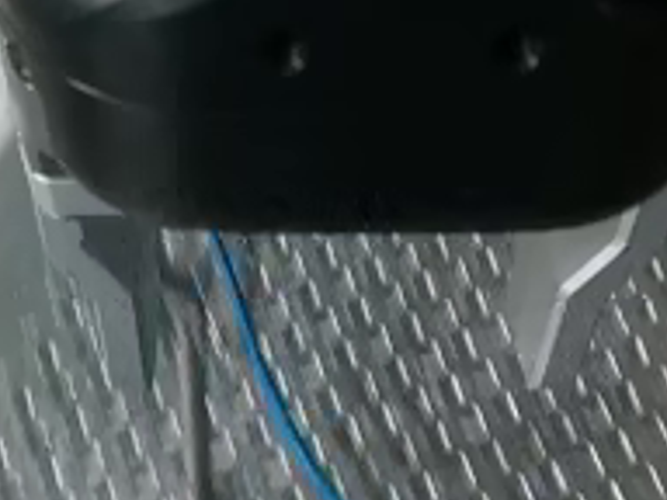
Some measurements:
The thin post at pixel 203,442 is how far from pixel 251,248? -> About 0.084 meters
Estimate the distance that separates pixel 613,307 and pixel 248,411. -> About 0.145 meters
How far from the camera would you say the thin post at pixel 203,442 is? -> About 0.361 meters
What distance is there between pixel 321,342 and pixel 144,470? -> About 0.080 meters
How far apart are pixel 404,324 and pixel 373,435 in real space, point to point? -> About 0.047 meters
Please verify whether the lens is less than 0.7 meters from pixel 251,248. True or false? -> True
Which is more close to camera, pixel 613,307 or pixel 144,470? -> Pixel 144,470
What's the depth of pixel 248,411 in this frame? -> About 0.369 meters
